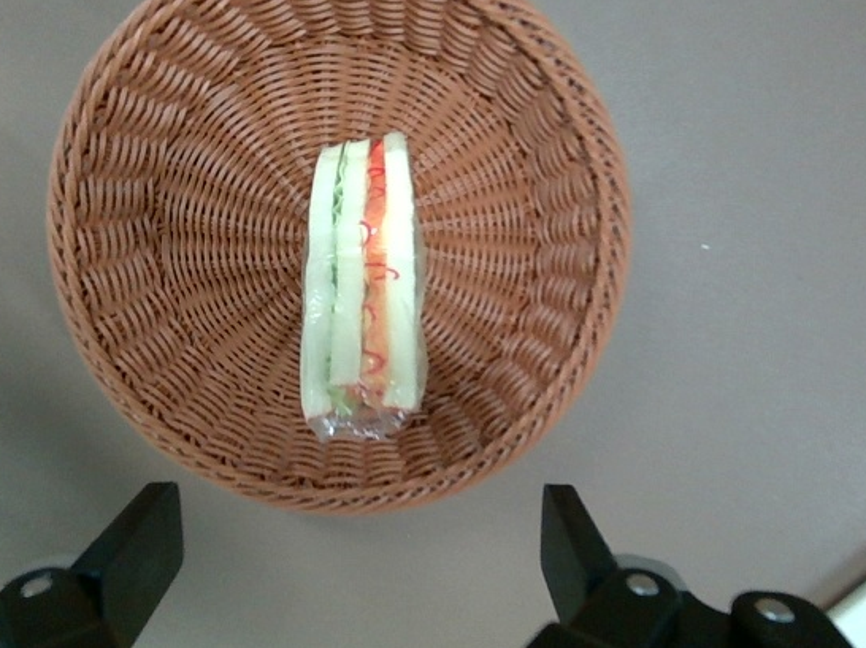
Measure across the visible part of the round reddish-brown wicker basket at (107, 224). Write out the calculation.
Real size ≈ 29.0 cm
Edges: (52, 270), (623, 175)
Size in pixels = √((623 − 52)² + (270 − 175)²) = 579 px
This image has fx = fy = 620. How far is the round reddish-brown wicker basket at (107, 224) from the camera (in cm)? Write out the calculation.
Distance from the camera = focal length × real size / size in pixels = 620 × 29.0 / 579 = 31.1 cm
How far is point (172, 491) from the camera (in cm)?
14.3
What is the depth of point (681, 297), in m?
0.365
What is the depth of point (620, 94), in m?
0.344
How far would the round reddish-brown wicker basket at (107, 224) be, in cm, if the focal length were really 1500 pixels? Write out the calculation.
Distance from the camera = focal length × real size / size in pixels = 1500 × 29.0 / 579 = 75.1 cm
